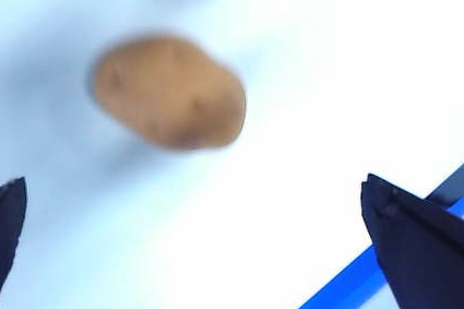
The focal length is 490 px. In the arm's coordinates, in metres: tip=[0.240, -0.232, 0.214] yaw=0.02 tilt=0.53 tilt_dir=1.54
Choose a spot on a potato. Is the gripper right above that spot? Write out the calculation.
Potato: at (168, 93)
Going straight down, the gripper lands at: (188, 183)
Offset right in the image ≈ -0.011 m
Offset up in the image ≈ 0.047 m
Image right, in the arm's axes = (cos(yaw), sin(yaw)) = (cos(0.02), sin(0.02)) = (1.000, 0.020)
Image up, in the arm's axes = (-sin(yaw), cos(yaw)) = (-0.020, 1.000)
Move = offset right × image right + offset up × image up = -0.011 × (1.000, 0.020) + 0.047 × (-0.020, 1.000) = (-0.012, 0.047) m
Goal = tip + move = (0.240, -0.232) + (-0.012, 0.047) = (0.228, -0.185) m
Distance to move = √((-0.012)² + 0.047²) = 0.049 m
Lined up (within 0.02 m)? 0.049 ≥ 0.02, so no
